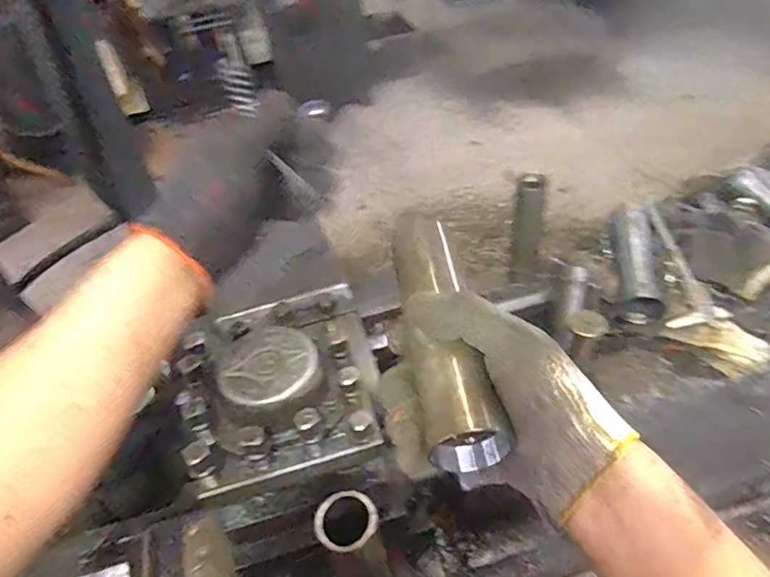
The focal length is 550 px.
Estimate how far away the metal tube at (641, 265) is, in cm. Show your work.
Endpoints: (631, 206), (643, 325)
Physical size ≈ 17.1 cm
Size in pixels = √((643 - 631)² + (325 - 206)²) = 120 px
Depth = focal length × physical size / size in pixels = 550 × 17.1 / 120 = 78.4 cm
